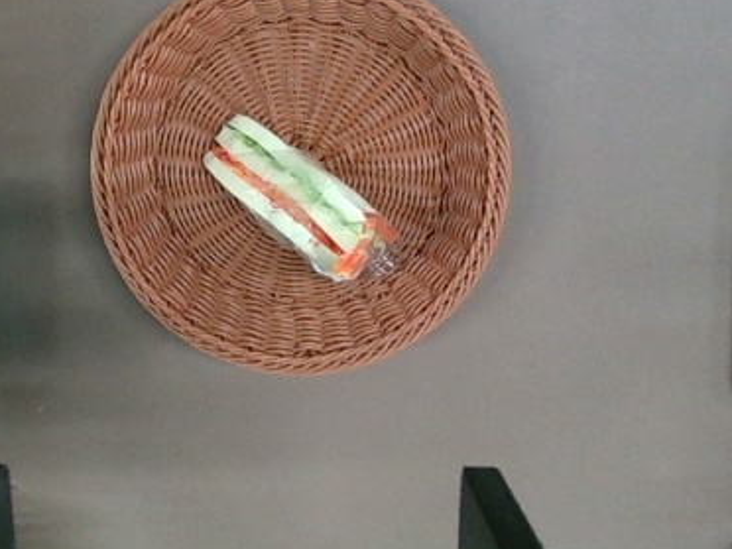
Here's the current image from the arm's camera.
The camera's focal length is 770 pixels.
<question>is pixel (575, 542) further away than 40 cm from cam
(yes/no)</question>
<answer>yes</answer>
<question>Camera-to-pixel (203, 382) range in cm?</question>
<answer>Around 63.0 cm.</answer>
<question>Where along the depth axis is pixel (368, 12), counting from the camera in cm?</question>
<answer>Close to 51.4 cm.</answer>
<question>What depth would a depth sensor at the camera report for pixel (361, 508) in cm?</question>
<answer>Approximately 67.5 cm.</answer>
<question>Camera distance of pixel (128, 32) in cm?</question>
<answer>54.3 cm or so.</answer>
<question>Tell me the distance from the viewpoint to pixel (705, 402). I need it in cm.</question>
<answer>About 66.1 cm from the camera.</answer>
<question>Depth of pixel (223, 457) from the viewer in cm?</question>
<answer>Looks like 65.3 cm.</answer>
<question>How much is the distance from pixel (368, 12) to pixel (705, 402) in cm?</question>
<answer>That's roughly 42.3 cm.</answer>
